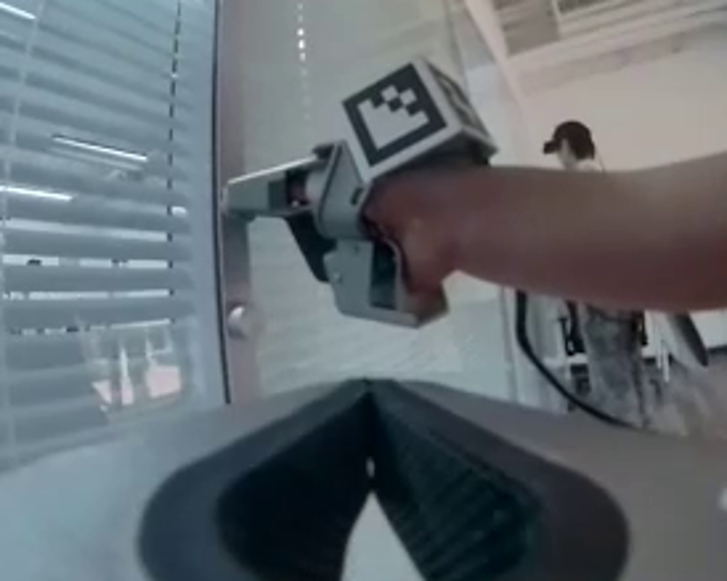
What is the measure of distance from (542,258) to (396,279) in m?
0.084

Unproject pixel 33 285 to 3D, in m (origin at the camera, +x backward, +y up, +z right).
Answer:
(-0.217, -0.008, -0.212)

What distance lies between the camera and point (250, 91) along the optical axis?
38.9 cm

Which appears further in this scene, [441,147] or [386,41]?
[386,41]

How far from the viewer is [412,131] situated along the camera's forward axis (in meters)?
0.211

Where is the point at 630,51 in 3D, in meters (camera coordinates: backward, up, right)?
(-2.461, 1.754, 2.162)

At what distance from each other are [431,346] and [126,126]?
0.593 meters

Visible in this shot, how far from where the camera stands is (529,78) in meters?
2.879

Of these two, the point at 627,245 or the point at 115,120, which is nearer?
the point at 627,245

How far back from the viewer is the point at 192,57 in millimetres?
321

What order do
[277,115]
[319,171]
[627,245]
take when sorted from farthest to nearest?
[277,115]
[319,171]
[627,245]

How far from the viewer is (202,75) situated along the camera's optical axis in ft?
1.088

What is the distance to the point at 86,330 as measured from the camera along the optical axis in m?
0.249

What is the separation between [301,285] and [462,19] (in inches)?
61.66

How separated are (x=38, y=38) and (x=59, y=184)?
4.42 inches

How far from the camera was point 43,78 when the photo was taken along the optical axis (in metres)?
0.208

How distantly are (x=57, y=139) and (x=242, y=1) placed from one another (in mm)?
294

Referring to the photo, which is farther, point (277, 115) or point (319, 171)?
point (277, 115)

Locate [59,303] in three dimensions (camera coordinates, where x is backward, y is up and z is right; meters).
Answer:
(-0.233, -0.019, -0.202)

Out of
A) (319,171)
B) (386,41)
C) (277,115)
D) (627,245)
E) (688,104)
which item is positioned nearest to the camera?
(627,245)

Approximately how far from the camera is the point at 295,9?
46.4cm

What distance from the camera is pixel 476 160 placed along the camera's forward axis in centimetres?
22.8

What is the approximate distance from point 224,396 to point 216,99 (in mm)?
282
